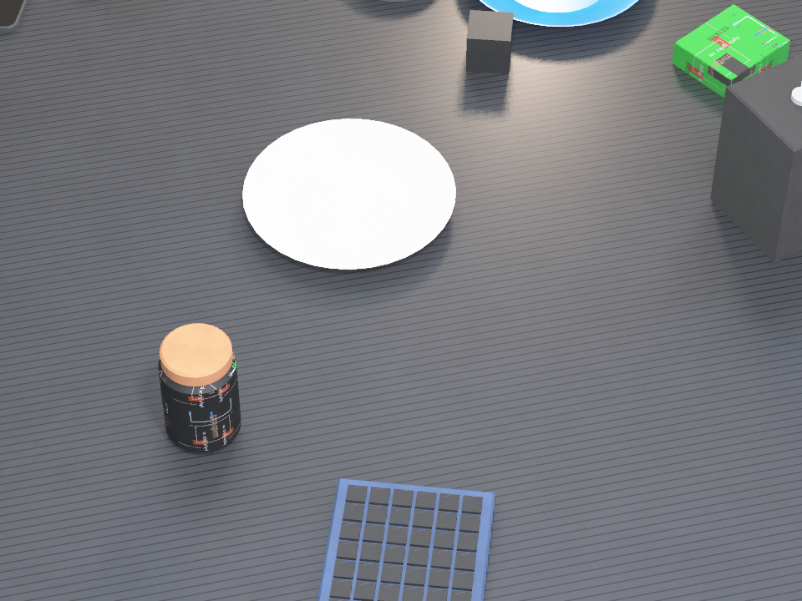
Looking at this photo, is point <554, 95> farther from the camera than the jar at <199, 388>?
Yes.
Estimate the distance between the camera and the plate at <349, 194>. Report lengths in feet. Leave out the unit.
6.9
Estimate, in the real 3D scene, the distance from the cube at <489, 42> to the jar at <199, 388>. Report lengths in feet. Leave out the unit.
1.8
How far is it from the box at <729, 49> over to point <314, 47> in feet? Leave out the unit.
1.3
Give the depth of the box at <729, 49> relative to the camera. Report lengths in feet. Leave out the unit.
7.2
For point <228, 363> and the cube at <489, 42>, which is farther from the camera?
cube at <489, 42>
